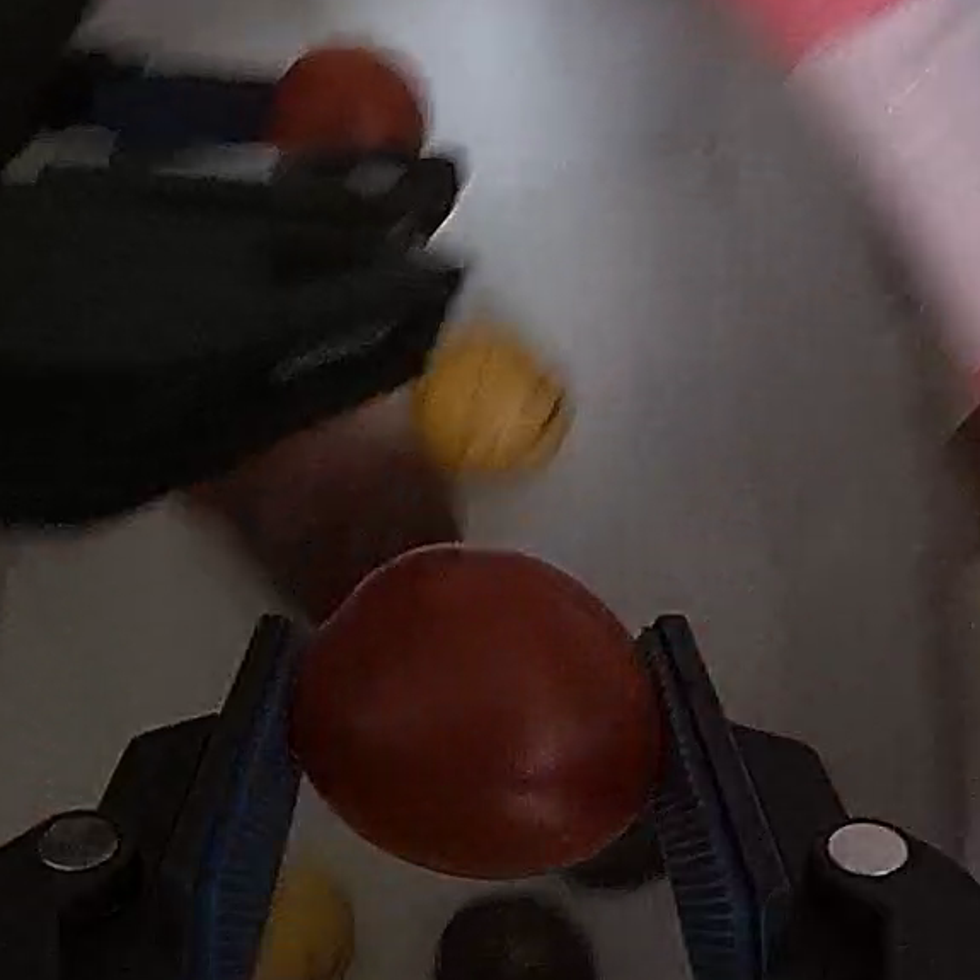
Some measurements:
Cropping slivers off the image's upper edge, which object is lost sooner, the yellow fruit at pixel (307,946) or the larger reddish-brown fruit at pixel (478,716)?
Answer: the larger reddish-brown fruit
If a depth cutoff kept only the closer of the small dark round fruit at pixel (515,970) and the larger reddish-brown fruit at pixel (478,716), would the small dark round fruit at pixel (515,970) be kept?
Answer: no
If the small dark round fruit at pixel (515,970) and the larger reddish-brown fruit at pixel (478,716) swapped places, would the small dark round fruit at pixel (515,970) end up farther from the camera than it is now?
Answer: no
From the camera's view, would pushing the larger reddish-brown fruit at pixel (478,716) on its right side make it slide toward the yellow fruit at pixel (307,946)?
Answer: yes
If you cut the photo vertically between the small dark round fruit at pixel (515,970) and the yellow fruit at pixel (307,946), would the yellow fruit at pixel (307,946) be on the right-hand piece?
Answer: no
